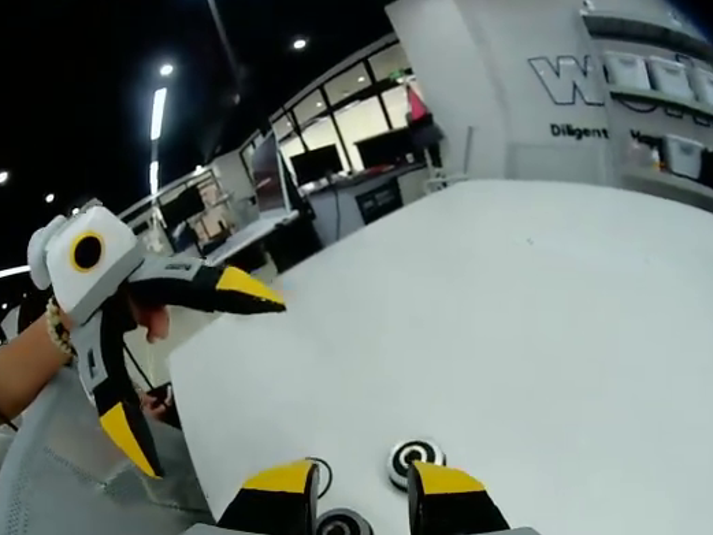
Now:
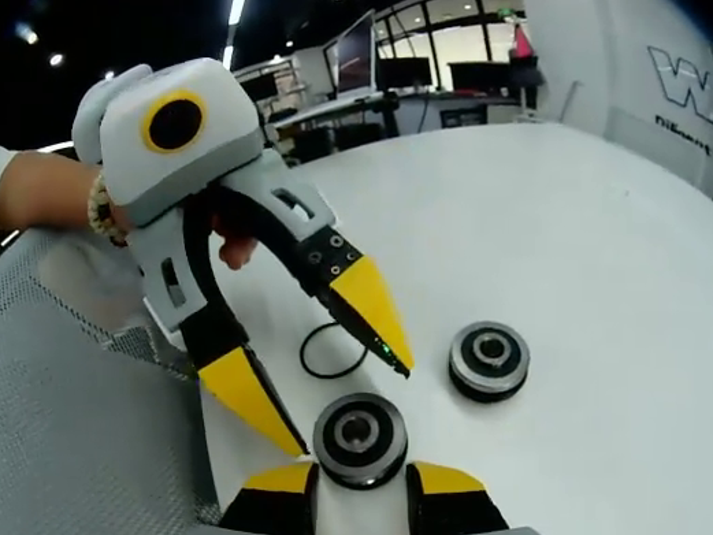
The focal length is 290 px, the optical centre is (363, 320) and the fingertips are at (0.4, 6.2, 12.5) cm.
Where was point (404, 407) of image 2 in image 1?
[365, 508]
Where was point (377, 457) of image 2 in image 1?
out of view
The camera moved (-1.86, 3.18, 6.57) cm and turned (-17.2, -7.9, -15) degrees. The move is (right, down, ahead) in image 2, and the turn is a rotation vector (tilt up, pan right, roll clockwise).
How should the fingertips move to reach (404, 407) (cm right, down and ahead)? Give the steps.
In image 1: (365, 508)
Lens distortion: too large to triangulate
Depth by eye ≈ 14.3 cm
Right of the camera = (x − centre x) × depth / focal length = (404 − 363) × 14.3 / 290 = 2.0 cm
Down from the camera = (y − centre y) × depth / focal length = (407 − 320) × 14.3 / 290 = 4.3 cm
From the fingertips = (right, down, depth) − fingertips = (2.0, 4.3, 14.3) − (0.4, 6.2, 12.5) = (1.6, -1.9, 1.8) cm
Is that point where the fingertips would close? no
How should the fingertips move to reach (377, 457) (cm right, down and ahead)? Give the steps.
In image 1: out of view, so can't triangulate
Depth by eye ≈ 10.9 cm
Right of the camera ≈ 0.6 cm
Down from the camera ≈ 5.6 cm
From the fingertips = (right, down, depth) − fingertips = (0.6, 5.6, 10.9) − (0.4, 6.2, 12.5) = (0.2, -0.6, -1.6) cm
Is that point where the fingertips would close? yes
